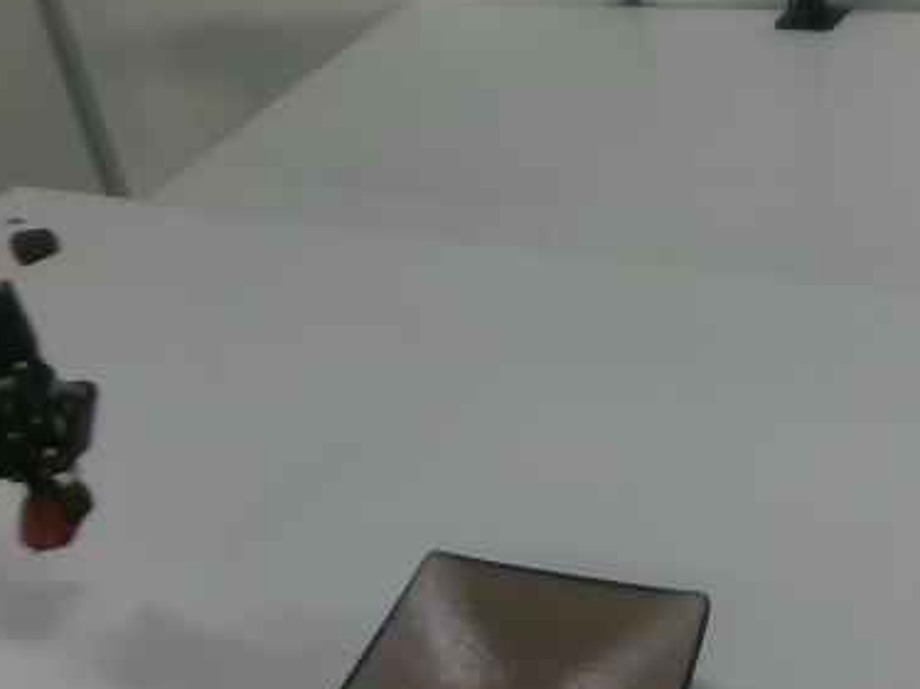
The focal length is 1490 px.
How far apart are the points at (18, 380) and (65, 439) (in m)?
0.053
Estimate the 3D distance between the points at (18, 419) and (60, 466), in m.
0.048
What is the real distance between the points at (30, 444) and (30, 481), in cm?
4.1
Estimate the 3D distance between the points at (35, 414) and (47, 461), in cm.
3.7
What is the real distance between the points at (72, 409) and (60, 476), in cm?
6.5
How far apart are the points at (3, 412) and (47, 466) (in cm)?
5.2
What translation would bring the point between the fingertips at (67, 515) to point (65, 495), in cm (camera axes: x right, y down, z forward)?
0.3, -1.7, -1.8
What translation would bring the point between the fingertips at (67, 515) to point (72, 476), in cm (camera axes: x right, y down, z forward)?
0.8, -3.1, -1.4
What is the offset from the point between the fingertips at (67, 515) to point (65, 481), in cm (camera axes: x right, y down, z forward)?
0.5, -2.8, -2.2
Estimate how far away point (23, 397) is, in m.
1.061
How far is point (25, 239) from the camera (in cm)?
103.8
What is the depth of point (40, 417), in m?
1.068
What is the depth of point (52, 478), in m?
1.086
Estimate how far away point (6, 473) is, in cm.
110.1
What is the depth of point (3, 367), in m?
1.039
